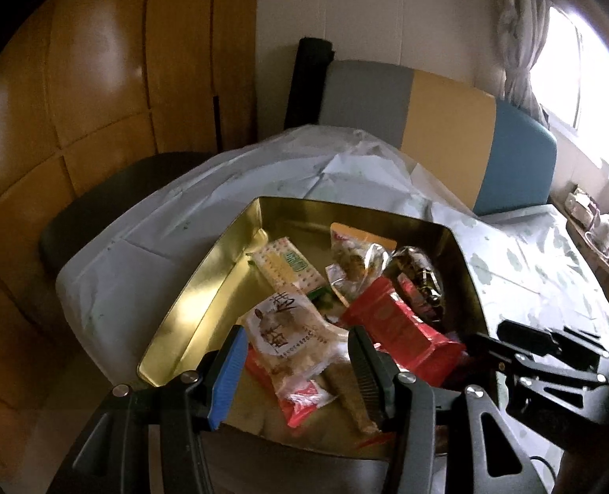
Check whether the distance from the camera to the white rice-cracker bag at (287, 333) exceeds 97 mm. (yes/no)
Yes
How much more remote from the camera is the dark chair at (105, 203) than the spot at (158, 204) in mm?
71
From the camera's point of view, which is nearer: the red packet at (402, 333) or the dark candy bag at (417, 274)?
red packet
For the gold tin tray at (208, 282) and the spot at (307, 387), whose distance to the camera is larger?
gold tin tray at (208, 282)
The cracker pack at (287, 266) closer than the spot at (304, 247)? (yes/no)
Yes
Report the point-to-point distance between the gold tin tray at (208, 282) and the dark chair at (105, 203). [mm]
526
Distance of the spot at (297, 444) from the lens in mm?
140
